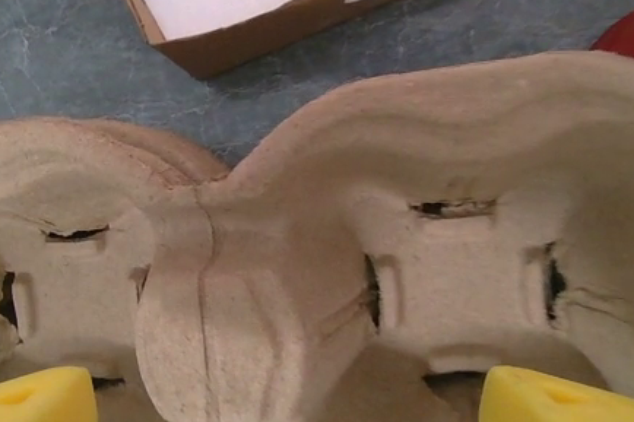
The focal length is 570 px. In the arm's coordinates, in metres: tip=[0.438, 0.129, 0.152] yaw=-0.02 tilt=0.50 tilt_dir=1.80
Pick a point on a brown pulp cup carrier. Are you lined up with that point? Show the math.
Brown pulp cup carrier: at (300, 310)
Going straight down, the gripper lands at: (303, 353)
Offset right in the image ≈ -0.001 m
Offset up in the image ≈ 0.009 m
Image right, in the arm's axes = (cos(yaw), sin(yaw)) = (cos(-0.02), sin(-0.02)) = (1.000, -0.020)
Image up, in the arm's axes = (-sin(yaw), cos(yaw)) = (0.020, 1.000)
Move = offset right × image right + offset up × image up = -0.001 × (1.000, -0.020) + 0.009 × (0.020, 1.000) = (-0.001, 0.009) m
Goal = tip + move = (0.438, 0.129) + (-0.001, 0.009) = (0.437, 0.138) m
Distance to move = √((-0.001)² + 0.009²) = 0.009 m
Lined up (within 0.02 m)? 0.009 < 0.02, so yes
